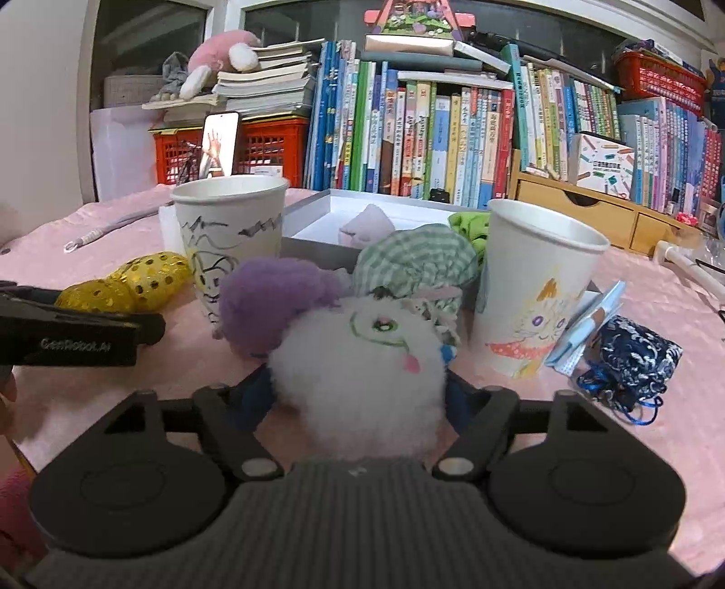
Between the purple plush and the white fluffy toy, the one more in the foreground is the white fluffy toy.
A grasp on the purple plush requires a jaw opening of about 37 mm.
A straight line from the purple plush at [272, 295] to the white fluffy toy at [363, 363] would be 58 mm long.
